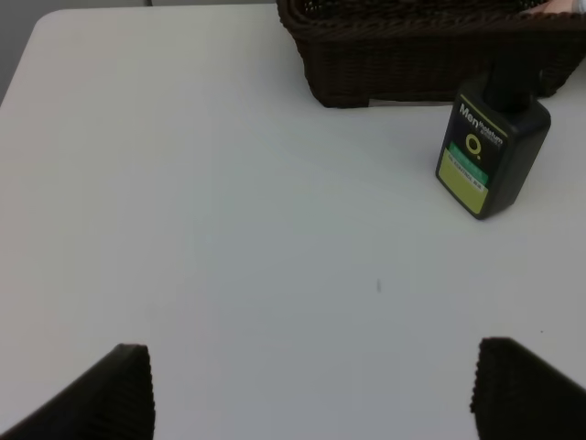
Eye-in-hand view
So how far away from us is the green bottle near 490,151 in this picture in millimetres? A rough figure will do.
=> Relative to the camera, the green bottle near 490,151 sits at a depth of 384 millimeters.
Are the camera and the spot at pixel 571,302 more than 830 millimeters apart? Yes or no?
=> no
please estimate depth for the spot at pixel 342,220
(Unit: millimetres) A rough figure will do.
=> Looking through the camera, the spot at pixel 342,220 is about 440 millimeters away.
If I'm looking through this camera, how far away is the spot at pixel 421,107 in millimetres? A rough figure will do.
=> From the lens, the spot at pixel 421,107 is about 522 millimeters away.
Check whether the distance from the camera to the spot at pixel 199,284 exceeds 190 millimeters. Yes or no?
=> yes
What's the as-the-crow-flies distance from the spot at pixel 421,107 to the green bottle near 490,151 in millimetres? A rough figure will do.
=> The real-world distance between the spot at pixel 421,107 and the green bottle near 490,151 is approximately 151 millimeters.
Checking: how far is the spot at pixel 90,321 from my camera right now in millimetres? A rough figure will do.
=> As far as I can tell, the spot at pixel 90,321 is 386 millimeters from the camera.
